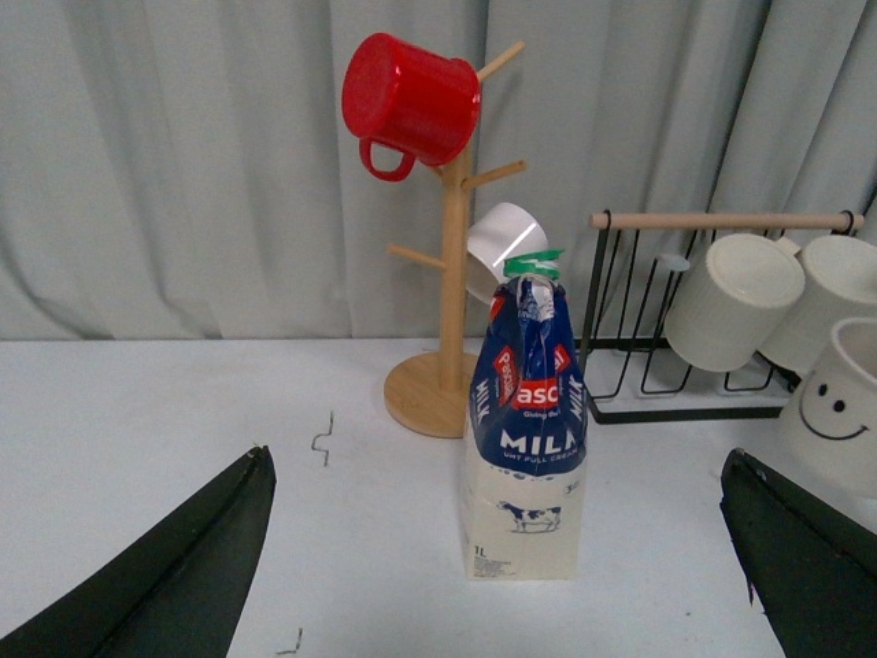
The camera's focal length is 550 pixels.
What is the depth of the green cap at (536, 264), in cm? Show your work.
Physical size ~ 2.9 cm
Edges: (504, 264), (558, 264)
Size in the image = 558 - 504 = 54 px
Depth = focal length * physical size / size in the image = 550 * 2.9 / 54 = 29.5 cm
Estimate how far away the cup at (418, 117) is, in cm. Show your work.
Physical size ~ 9.0 cm
Edges: (343, 92), (470, 135)
Size in the image = sqrt((470 - 343)**2 + (135 - 92)**2) = 134 px
Depth = focal length * physical size / size in the image = 550 * 9.0 / 134 = 36.9 cm
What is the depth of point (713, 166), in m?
0.535
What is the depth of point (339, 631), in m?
0.332
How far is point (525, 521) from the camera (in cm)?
31.9
